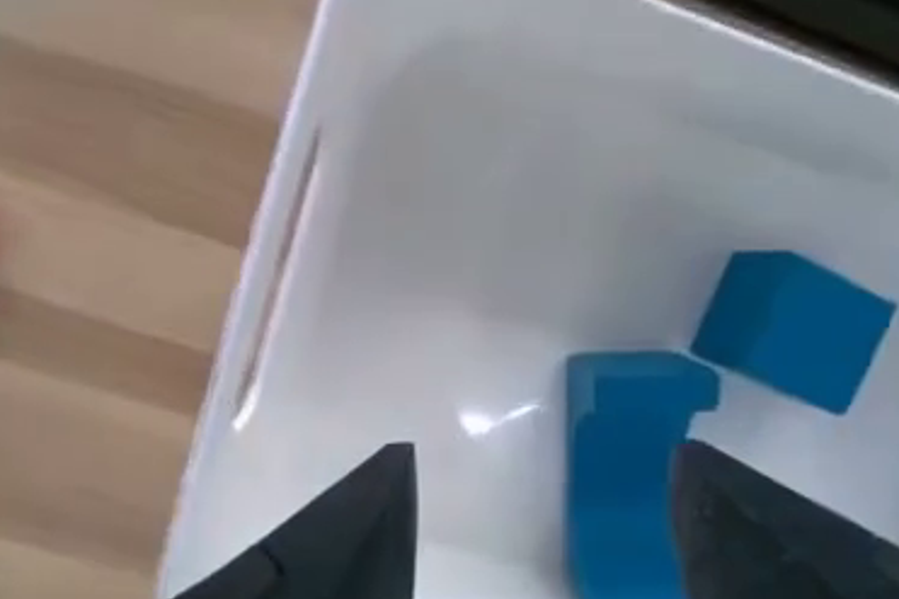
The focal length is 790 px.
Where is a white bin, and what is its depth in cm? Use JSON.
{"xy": [551, 139], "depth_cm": 19.9}
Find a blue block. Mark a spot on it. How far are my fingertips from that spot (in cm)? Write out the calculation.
Where the fingertips would meet: pixel (552, 474), depth ≈ 10.9 cm
Blue block: pixel (793, 326), depth ≈ 18.2 cm
Ahead = object depth - fingertip depth = 18.2 - 10.9 = 7.3 cm
Right of the fingertips ≈ 6.3 cm
Down from the fingertips ≈ -2.2 cm
Total distance = sqrt(ahead^2 + right^2 + down^2) = sqrt(7.3^2 + 6.3^2 + (-2.2)^2) = 9.9 cm
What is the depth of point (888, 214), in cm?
21.2
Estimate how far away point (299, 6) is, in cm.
19.1
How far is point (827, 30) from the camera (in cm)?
19.4
